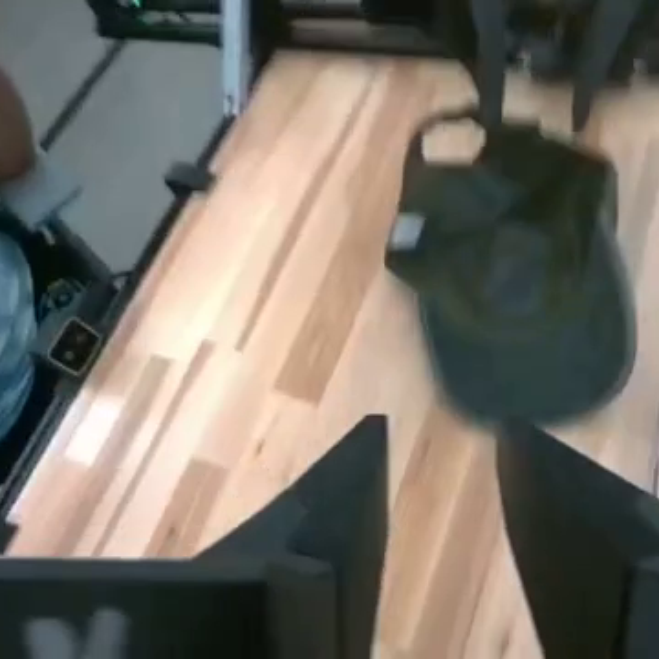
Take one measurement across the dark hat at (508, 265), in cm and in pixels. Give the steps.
True size ≈ 17.5 cm
Edges: (405, 280), (617, 250)
Size in the image = √((617 - 405)² + (280 - 250)²) = 214 px
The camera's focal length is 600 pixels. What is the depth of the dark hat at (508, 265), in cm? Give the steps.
Distance from the camera = focal length · true size / size in the image = 600 · 17.5 / 214 = 49.1 cm
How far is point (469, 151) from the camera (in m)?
0.588
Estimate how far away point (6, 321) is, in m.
0.528
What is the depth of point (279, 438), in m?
0.489
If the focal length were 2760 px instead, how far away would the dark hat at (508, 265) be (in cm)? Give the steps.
Distance from the camera = focal length · true size / size in the image = 2760 · 17.5 / 214 = 225.7 cm
